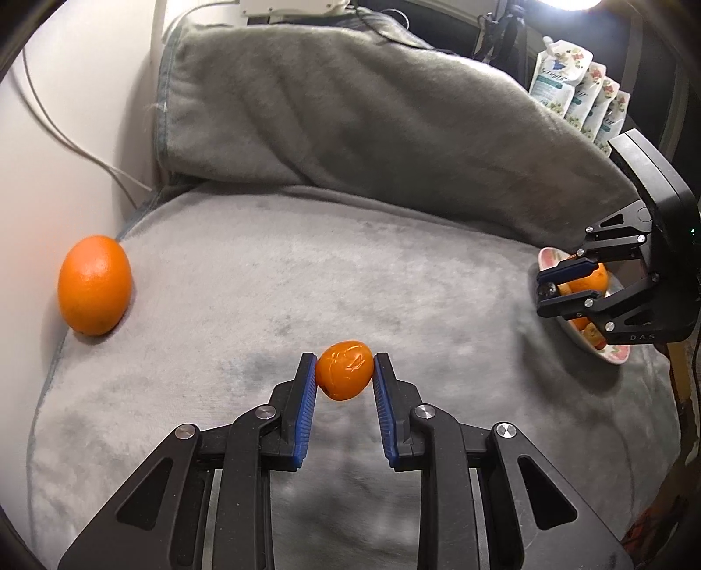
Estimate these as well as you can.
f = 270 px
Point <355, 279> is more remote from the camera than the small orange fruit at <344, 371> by 10.5 centimeters.
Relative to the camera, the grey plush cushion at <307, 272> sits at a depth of 20.9 centimeters.
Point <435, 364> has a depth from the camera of 17.4 centimeters.
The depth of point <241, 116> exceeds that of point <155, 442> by 11.6 centimeters.
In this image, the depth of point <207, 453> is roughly 6.2 centimeters.
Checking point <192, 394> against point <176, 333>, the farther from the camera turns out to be point <176, 333>.
